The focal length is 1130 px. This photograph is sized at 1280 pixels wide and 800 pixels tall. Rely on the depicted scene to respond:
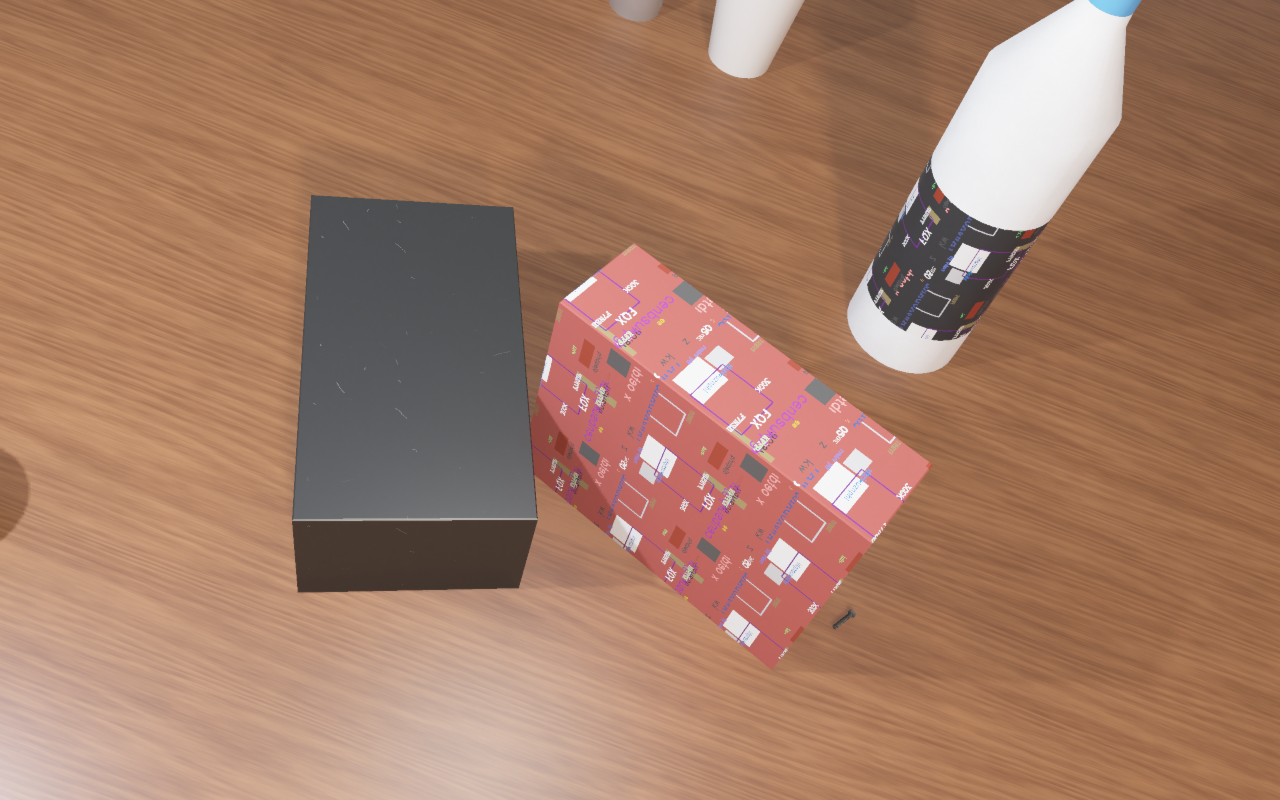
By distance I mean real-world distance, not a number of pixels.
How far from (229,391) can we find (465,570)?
7.86 inches

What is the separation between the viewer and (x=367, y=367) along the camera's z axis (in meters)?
0.638

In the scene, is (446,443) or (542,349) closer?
(446,443)

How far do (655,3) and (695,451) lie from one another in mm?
557

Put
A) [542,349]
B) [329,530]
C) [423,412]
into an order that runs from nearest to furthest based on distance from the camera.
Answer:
[329,530], [423,412], [542,349]

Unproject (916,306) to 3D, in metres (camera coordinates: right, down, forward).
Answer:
(0.193, -0.065, 0.787)

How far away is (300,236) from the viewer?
0.793m

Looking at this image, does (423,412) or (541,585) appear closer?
(423,412)

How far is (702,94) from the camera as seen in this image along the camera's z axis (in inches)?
38.39

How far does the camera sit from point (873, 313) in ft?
2.690

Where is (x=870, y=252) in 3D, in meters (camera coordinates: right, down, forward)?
(0.185, -0.118, 0.905)

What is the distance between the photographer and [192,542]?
64.8 cm

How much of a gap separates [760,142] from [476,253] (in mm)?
348

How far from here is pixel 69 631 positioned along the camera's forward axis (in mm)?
605

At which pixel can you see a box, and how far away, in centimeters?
[412,401], 63.1 centimeters

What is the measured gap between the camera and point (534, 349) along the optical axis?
0.779 metres

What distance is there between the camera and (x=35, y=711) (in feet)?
1.899

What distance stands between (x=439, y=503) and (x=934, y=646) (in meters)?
0.328
